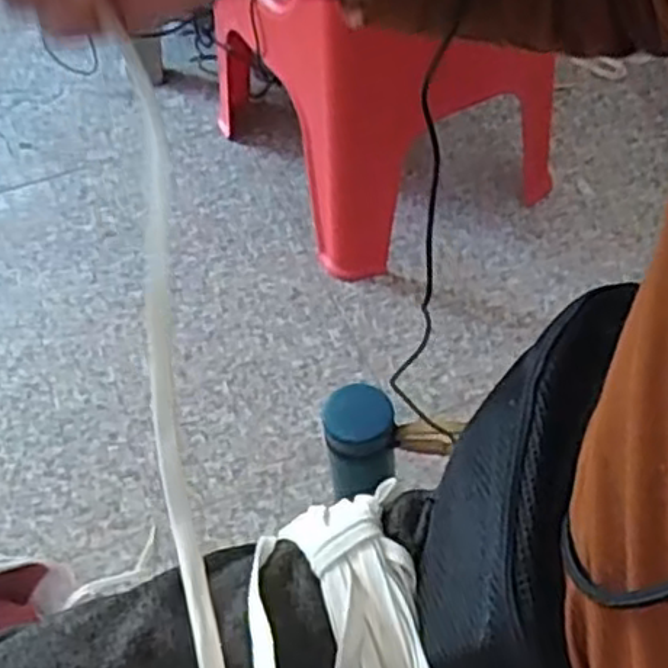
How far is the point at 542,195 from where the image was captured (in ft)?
4.00

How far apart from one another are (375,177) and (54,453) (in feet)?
1.60

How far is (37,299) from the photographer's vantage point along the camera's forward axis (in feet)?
3.84

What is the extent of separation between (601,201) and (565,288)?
16.4 centimetres

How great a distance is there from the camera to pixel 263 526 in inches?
38.12

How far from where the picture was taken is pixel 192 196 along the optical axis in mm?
1274

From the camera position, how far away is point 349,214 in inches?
43.35

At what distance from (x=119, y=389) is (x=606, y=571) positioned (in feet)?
2.76

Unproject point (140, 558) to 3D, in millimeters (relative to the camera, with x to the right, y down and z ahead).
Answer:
(-200, 235, 948)

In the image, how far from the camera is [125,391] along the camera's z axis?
3.547ft

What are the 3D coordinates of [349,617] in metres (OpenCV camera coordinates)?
(0.008, 0.142, 0.445)

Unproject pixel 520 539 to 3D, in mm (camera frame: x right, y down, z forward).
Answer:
(81, 88, 378)

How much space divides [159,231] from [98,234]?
2.828 feet

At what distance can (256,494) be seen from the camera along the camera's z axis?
39.00 inches

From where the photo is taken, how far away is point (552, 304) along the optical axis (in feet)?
3.68

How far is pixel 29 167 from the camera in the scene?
4.346ft
